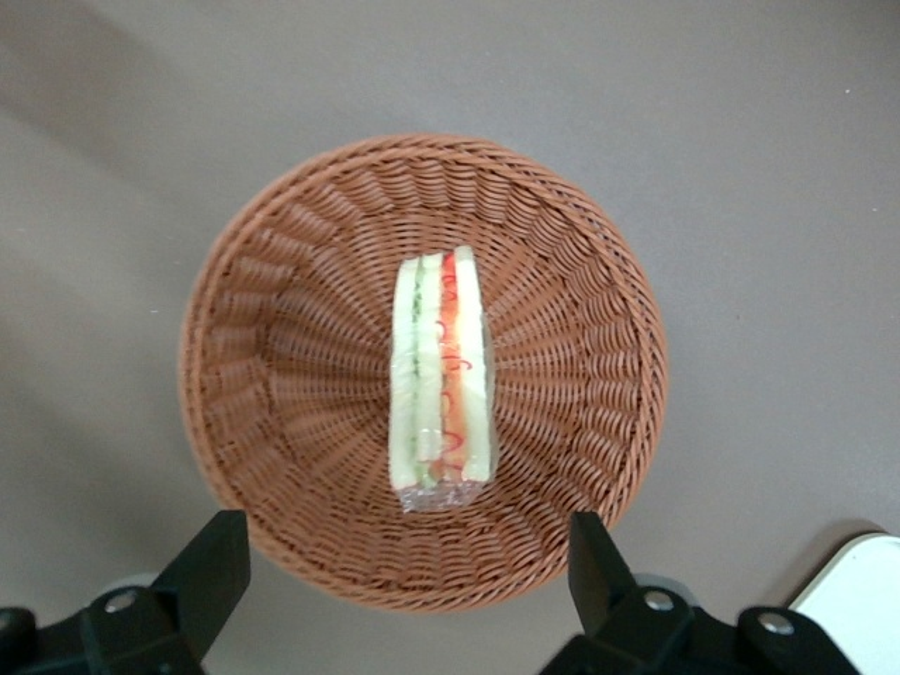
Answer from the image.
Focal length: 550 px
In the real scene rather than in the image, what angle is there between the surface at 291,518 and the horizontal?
54 deg
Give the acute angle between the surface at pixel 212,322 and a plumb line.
30 deg
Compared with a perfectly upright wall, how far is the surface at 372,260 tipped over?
88 deg
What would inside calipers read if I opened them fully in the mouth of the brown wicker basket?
27.5 centimetres
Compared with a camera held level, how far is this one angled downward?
83 deg
